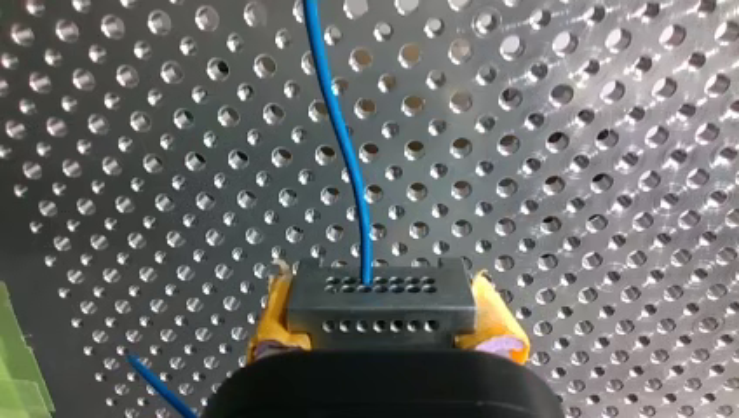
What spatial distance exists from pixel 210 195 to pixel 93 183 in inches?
2.19

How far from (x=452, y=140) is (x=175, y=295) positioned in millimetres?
166

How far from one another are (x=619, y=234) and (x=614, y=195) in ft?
0.066

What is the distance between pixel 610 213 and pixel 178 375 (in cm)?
24.8

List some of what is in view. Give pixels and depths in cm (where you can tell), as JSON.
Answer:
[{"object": "dark connector", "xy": [380, 295]}, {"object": "perforated table", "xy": [610, 131], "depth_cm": 22.3}, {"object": "blue cable", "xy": [354, 164]}]

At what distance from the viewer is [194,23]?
0.698 ft

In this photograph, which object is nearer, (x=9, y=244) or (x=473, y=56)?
(x=473, y=56)

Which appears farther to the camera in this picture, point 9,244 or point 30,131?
point 9,244

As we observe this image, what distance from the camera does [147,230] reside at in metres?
0.260

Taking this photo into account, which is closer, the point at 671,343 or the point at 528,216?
the point at 528,216

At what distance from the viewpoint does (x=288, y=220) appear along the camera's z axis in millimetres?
252

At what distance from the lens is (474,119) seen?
0.729 feet

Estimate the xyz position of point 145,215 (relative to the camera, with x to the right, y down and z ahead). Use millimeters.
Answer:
(-110, -4, 256)

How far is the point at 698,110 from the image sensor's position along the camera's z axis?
214 mm

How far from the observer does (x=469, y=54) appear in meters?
0.211

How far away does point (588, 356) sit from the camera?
279 millimetres

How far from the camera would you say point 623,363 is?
27.8 centimetres

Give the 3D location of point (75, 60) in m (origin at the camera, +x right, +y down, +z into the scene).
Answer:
(-0.125, -0.069, 0.223)
